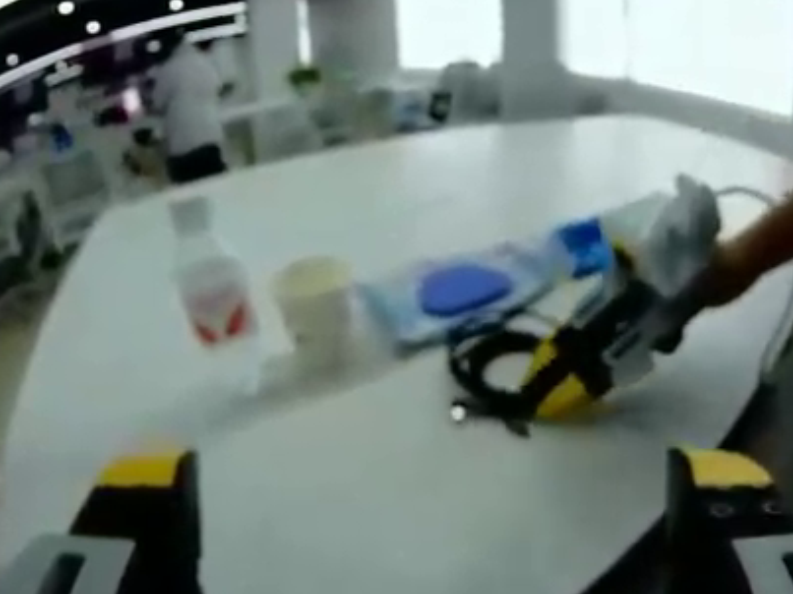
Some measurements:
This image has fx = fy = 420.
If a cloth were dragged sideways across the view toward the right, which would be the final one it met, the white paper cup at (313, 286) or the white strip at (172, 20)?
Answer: The white paper cup
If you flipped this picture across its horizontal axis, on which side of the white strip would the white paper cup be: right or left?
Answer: Right
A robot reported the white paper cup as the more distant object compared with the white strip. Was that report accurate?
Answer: No
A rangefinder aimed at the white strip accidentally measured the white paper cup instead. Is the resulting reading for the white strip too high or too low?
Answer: Too low
